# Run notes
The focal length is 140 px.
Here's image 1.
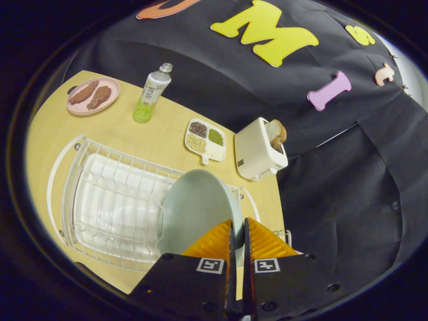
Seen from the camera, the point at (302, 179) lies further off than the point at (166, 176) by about 474mm.
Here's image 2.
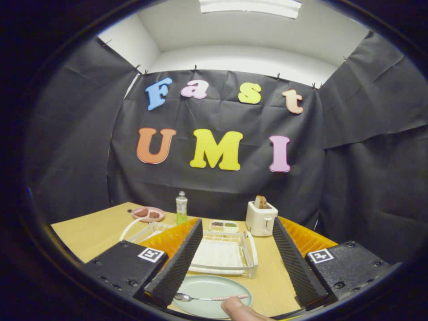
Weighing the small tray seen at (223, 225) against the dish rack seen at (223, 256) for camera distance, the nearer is the dish rack.
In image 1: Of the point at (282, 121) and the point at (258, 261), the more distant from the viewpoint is the point at (282, 121).
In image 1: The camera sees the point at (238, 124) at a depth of 724mm.
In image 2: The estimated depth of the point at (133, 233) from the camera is 459mm.
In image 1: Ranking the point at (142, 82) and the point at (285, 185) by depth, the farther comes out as the point at (285, 185).
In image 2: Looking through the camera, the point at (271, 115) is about 1043mm away.
